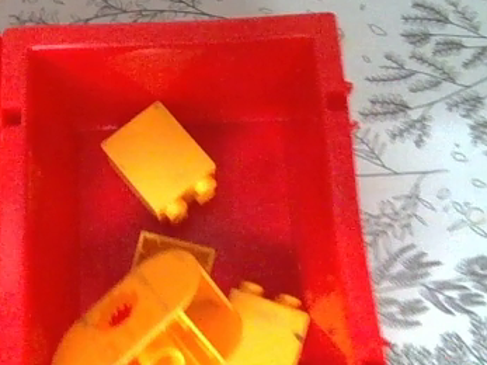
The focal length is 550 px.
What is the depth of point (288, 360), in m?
0.209
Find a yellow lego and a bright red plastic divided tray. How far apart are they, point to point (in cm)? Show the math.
Yellow lego: pixel (152, 152), depth ≈ 22.9 cm
Bright red plastic divided tray: pixel (256, 86), depth ≈ 22.9 cm
Difference in the image plane ≈ 5.1 cm
Depth difference = 22.9 - 22.9 = 0.0 cm
Total distance = sqrt(difference in the image plane^2 + depth difference^2) = sqrt(5.1^2 + 0.0^2) = 5.1 cm
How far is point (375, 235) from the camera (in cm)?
25.6
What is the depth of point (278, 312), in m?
0.213
